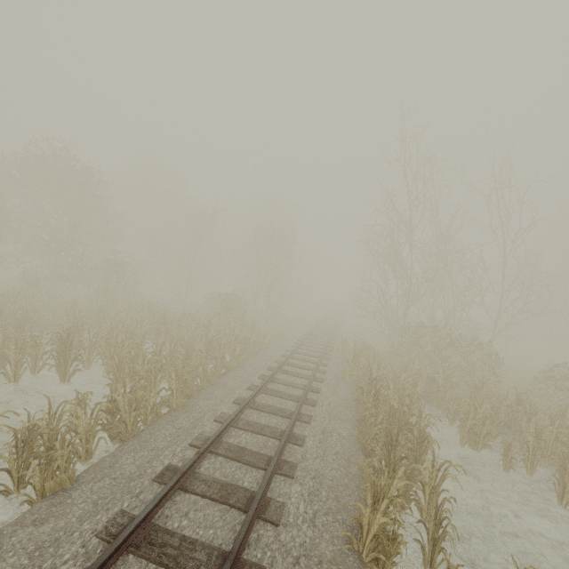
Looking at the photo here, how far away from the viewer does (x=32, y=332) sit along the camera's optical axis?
1464 centimetres

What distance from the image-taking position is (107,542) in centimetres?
412

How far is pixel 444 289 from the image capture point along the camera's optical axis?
947 inches

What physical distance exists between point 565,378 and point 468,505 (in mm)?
13207

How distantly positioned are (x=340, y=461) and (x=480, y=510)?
3.74 m

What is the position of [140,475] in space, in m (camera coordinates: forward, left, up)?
(5.54, 2.81, -3.71)

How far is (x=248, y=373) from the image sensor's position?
12141 mm

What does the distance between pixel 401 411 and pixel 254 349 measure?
7.74m

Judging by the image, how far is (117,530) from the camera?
428 centimetres

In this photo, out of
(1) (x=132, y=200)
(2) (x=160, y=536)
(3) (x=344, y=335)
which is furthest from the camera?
(1) (x=132, y=200)

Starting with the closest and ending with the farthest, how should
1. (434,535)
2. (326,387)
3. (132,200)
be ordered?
1. (434,535)
2. (326,387)
3. (132,200)

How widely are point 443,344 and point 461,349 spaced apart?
43.3 inches

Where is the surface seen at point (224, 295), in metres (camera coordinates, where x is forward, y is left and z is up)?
(21.58, 4.55, -0.84)

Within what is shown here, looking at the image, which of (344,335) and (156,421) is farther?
(344,335)

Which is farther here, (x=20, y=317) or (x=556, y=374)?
(x=556, y=374)

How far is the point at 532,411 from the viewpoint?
9.92 m

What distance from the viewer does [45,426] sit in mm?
6387

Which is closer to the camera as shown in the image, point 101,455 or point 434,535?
point 434,535

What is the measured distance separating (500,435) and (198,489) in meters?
12.0

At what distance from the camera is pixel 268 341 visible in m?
17.4

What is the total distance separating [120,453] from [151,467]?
1016 millimetres

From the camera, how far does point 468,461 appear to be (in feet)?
30.1
